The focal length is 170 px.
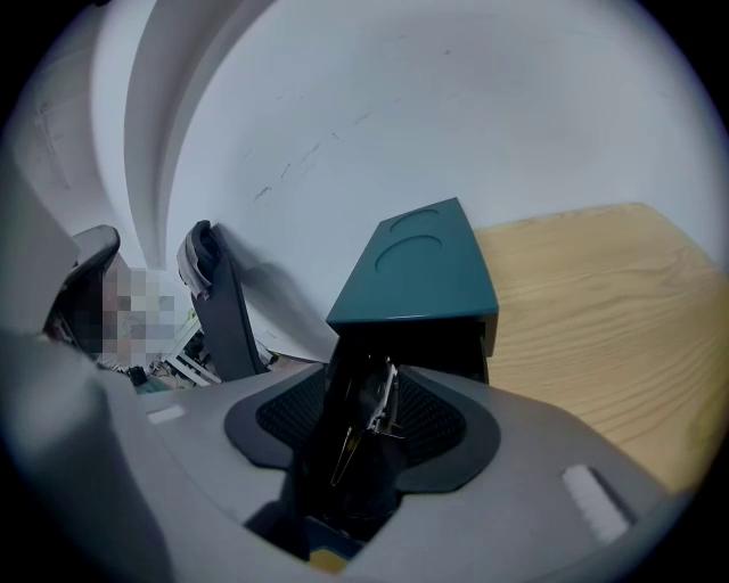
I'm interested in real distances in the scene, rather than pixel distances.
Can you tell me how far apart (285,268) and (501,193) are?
58.2cm

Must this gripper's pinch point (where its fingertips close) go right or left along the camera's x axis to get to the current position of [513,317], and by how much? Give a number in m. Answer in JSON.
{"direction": "right", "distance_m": 0.168}

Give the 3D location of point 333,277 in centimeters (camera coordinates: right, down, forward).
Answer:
(-9.1, -2.8, 48.5)

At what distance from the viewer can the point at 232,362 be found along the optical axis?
0.463 metres

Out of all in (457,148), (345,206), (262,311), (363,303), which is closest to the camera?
(363,303)

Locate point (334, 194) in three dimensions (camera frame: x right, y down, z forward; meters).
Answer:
(-0.062, -0.186, 0.318)

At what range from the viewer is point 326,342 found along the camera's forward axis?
2.708 ft

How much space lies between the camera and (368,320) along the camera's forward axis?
15.1 cm

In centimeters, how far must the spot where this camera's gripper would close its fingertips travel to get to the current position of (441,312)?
7.4

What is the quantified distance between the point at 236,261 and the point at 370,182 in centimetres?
63.6

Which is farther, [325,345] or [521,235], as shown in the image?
[325,345]

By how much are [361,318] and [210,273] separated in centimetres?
61.7

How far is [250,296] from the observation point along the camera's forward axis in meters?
0.783

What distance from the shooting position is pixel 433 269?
0.161m

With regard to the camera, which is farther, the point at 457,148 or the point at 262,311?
the point at 262,311

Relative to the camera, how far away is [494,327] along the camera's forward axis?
0.373 ft

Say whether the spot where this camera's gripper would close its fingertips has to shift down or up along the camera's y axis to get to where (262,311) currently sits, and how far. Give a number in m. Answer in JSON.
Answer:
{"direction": "down", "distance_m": 0.080}

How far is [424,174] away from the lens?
0.246m

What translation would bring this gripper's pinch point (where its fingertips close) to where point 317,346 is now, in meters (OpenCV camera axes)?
(-0.261, 0.283, 0.812)

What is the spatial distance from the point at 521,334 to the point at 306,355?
121.2cm

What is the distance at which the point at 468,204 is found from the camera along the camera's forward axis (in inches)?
9.92

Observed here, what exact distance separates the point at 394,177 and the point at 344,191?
0.332 feet

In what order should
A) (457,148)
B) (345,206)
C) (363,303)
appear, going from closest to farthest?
(363,303) < (457,148) < (345,206)

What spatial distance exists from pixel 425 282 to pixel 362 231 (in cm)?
24.2

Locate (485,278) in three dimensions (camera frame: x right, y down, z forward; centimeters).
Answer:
(9.9, -0.7, 12.4)

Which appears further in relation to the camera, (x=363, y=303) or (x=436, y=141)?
(x=436, y=141)

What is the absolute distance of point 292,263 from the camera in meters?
0.502
